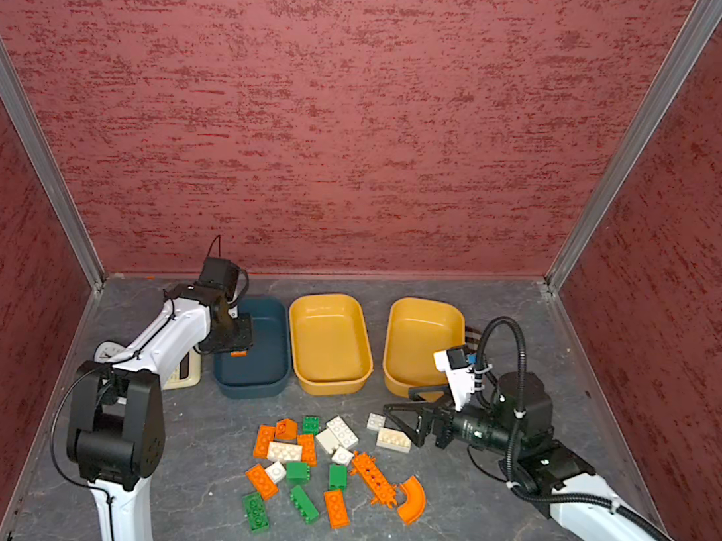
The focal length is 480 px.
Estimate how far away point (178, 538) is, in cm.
83.4
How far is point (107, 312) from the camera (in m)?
1.176
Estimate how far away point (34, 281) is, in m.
1.003
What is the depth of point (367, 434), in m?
0.957
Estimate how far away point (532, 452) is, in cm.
64.3
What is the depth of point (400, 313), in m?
1.108
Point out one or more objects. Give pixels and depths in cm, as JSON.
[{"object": "green lego cube", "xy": [337, 475], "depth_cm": 87.9}, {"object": "orange curved lego piece", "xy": [412, 508], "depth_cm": 86.1}, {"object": "green long lego brick", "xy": [305, 504], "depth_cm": 84.6}, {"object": "white lego block", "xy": [326, 437], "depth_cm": 94.4}, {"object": "orange long lego beam", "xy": [365, 467], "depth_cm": 90.4}, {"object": "white 2x4 lego brick", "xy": [337, 432], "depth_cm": 94.8}]
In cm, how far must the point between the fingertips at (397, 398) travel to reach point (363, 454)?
18.8
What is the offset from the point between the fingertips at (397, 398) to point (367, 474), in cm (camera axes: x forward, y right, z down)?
10.8, -3.4, 15.8
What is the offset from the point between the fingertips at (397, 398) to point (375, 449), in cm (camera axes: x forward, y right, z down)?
15.7, -1.3, 12.4
